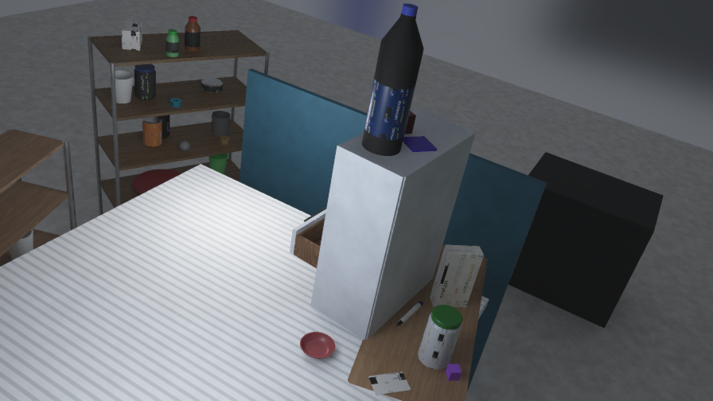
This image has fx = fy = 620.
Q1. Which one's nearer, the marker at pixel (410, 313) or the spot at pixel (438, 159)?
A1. the spot at pixel (438, 159)

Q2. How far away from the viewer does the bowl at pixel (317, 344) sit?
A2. 1.47 metres

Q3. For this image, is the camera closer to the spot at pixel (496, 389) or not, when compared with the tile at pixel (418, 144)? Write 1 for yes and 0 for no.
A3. 0

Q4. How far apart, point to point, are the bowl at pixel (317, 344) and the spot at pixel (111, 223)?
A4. 0.71 metres

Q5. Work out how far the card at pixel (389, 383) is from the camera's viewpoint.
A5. 1.41 metres

